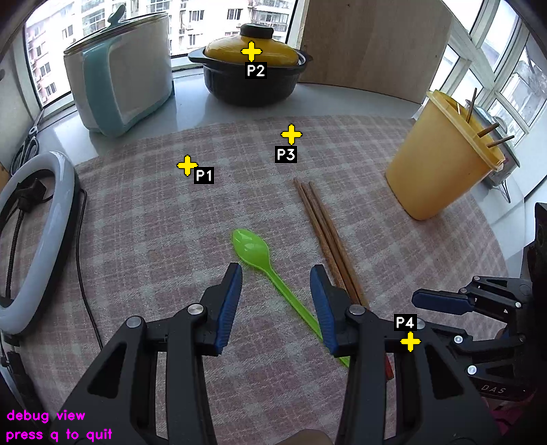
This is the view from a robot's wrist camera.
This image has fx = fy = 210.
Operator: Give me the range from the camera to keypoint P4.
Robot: About 5.6 centimetres from the camera.
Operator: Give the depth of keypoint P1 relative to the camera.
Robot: The camera is 21.0 centimetres from keypoint P1.
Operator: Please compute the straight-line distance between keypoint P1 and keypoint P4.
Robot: About 23.4 centimetres, straight-line.
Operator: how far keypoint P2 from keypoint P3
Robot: It's about 13.2 centimetres.
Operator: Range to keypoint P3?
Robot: Close to 26.6 centimetres.
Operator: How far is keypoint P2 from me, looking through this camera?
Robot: Keypoint P2 sits about 21.5 centimetres away.
